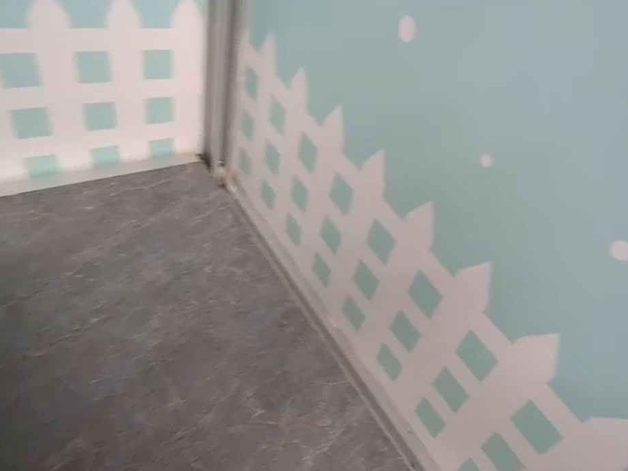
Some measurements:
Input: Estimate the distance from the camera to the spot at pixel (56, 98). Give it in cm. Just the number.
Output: 48.7
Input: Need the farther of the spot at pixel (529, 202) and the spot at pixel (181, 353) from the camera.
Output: spot at pixel (181, 353)
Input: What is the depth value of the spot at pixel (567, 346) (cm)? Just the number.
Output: 26.9
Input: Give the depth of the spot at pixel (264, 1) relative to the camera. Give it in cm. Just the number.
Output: 46.7
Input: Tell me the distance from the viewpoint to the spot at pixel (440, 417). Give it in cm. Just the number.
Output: 37.8
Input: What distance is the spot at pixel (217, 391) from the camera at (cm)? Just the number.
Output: 37.6
